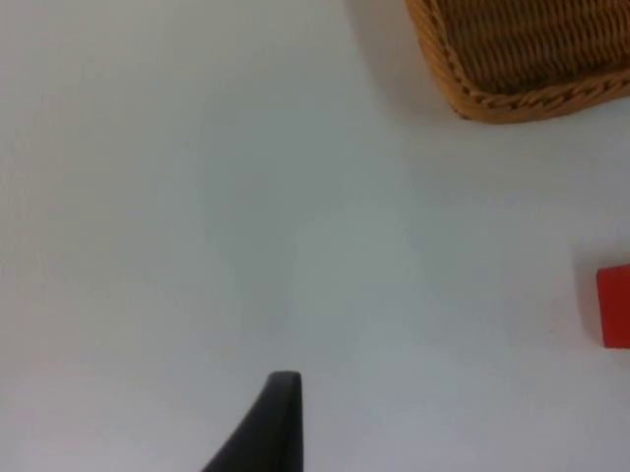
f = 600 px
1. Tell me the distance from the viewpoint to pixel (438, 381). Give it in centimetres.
Approximately 35 cm.
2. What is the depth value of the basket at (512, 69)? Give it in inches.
Approximately 15 in.
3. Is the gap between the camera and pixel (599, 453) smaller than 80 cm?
Yes.
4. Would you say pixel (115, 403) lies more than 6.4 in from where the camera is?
Yes.
